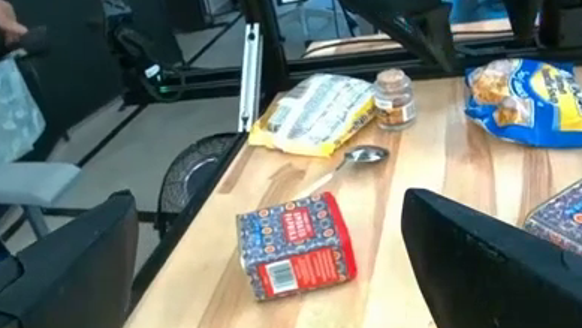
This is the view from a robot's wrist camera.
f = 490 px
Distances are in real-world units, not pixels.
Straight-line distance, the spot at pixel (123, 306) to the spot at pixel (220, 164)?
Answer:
Roughly 19.0 inches
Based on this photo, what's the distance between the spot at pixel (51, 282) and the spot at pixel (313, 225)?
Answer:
Roughly 12.5 inches
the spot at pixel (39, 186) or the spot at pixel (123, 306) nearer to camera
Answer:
The spot at pixel (123, 306)
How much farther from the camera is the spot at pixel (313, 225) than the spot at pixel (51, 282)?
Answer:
Roughly 12.3 inches
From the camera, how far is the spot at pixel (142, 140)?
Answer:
Roughly 108.3 inches
